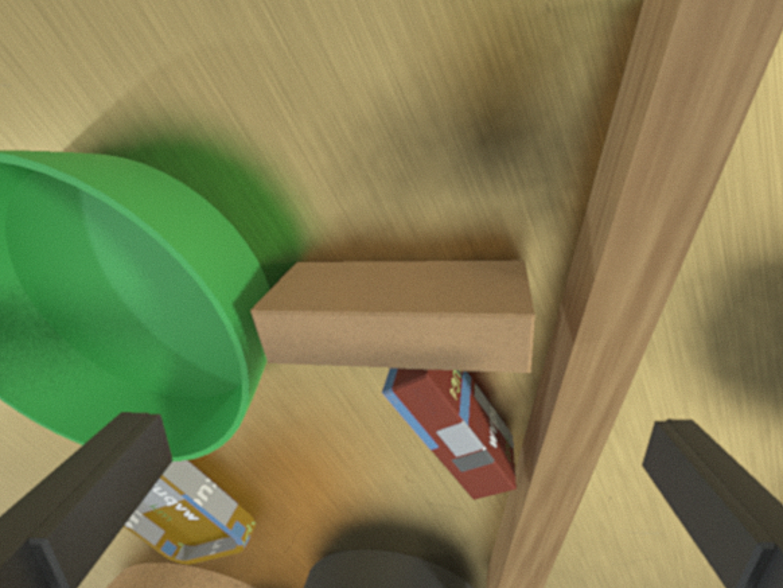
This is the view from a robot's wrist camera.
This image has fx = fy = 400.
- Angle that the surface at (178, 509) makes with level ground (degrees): 0
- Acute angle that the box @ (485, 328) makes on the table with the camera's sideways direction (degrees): 7
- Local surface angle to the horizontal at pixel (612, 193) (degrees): 90
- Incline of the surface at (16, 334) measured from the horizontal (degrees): 77
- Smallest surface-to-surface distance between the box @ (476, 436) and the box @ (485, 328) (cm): 0.8
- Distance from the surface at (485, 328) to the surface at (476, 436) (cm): 5.0
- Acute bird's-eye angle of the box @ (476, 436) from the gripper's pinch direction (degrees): 55
